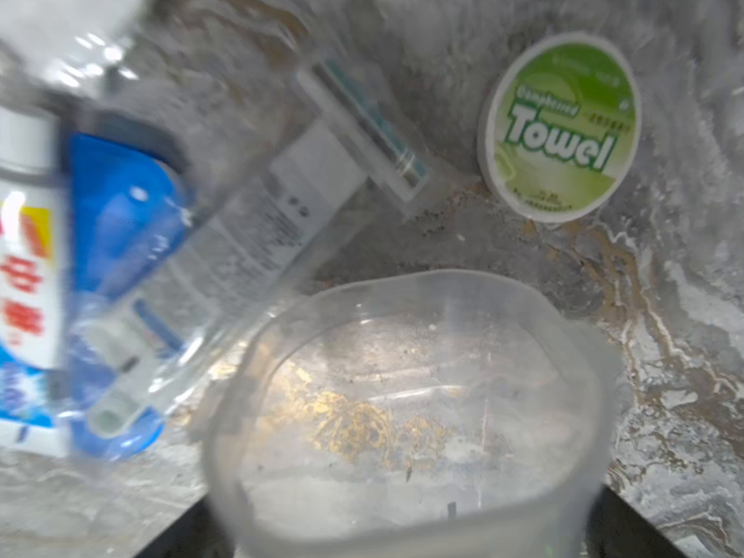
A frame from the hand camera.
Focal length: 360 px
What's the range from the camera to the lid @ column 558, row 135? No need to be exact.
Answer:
10 centimetres.
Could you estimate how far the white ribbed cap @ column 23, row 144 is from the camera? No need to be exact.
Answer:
The white ribbed cap @ column 23, row 144 sits about 9 centimetres away.
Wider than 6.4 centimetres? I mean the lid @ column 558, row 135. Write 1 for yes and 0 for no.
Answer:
0
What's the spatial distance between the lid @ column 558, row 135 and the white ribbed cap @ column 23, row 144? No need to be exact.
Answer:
Somewhere around 14 centimetres.
